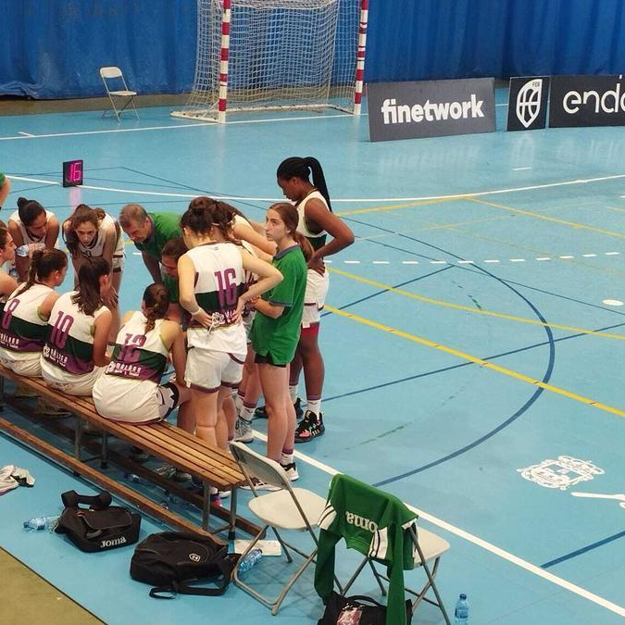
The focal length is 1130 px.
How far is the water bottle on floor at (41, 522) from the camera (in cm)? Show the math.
Opposite edges: (22, 526), (58, 522)
Real size ≈ 19.6 cm
Size in pixels = √((58 - 22)² + (526 - 522)²) = 36 px
Distance = focal length · real size / size in pixels = 1130 · 19.6 / 36 = 615.2 cm
